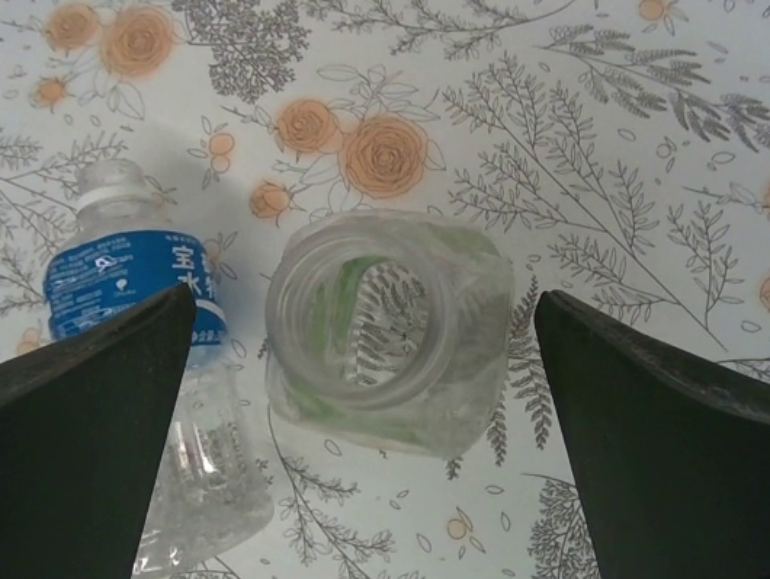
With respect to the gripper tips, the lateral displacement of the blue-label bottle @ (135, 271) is eighty-three millimetres to the left.
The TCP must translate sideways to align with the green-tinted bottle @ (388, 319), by ten millimetres to the right.
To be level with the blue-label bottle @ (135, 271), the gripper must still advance thirty-nine millimetres.
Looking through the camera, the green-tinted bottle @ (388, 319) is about two hundred forty-eight millimetres away.
